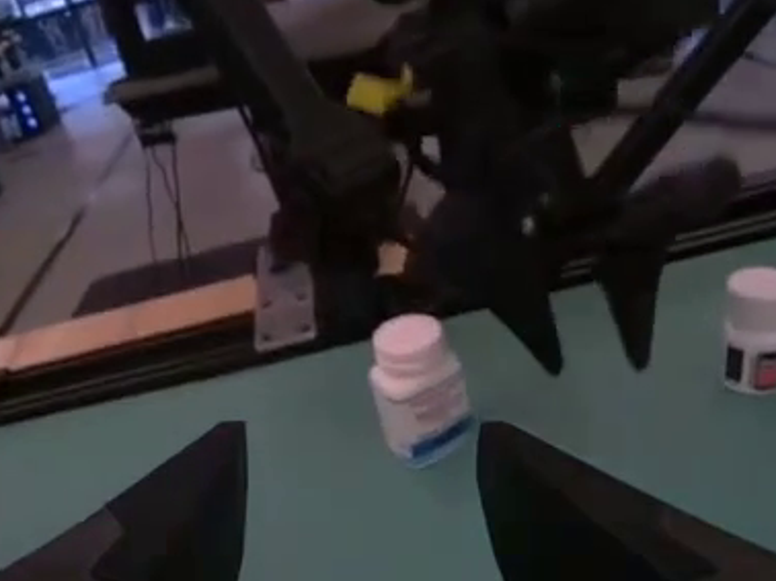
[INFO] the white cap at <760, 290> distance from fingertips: 34 centimetres
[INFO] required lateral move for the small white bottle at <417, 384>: right
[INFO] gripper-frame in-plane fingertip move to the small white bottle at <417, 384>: right by 5 centimetres / down by 10 centimetres
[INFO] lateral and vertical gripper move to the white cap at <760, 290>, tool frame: right by 23 centimetres / down by 4 centimetres
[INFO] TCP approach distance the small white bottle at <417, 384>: 25 centimetres
